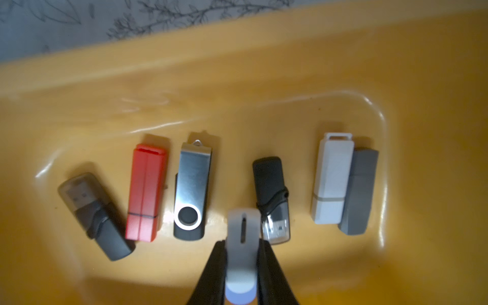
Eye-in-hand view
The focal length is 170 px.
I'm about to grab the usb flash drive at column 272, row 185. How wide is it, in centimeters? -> Approx. 2 cm
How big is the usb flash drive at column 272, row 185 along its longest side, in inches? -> Approx. 2 in
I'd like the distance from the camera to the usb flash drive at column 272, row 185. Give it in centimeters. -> Approx. 10 cm
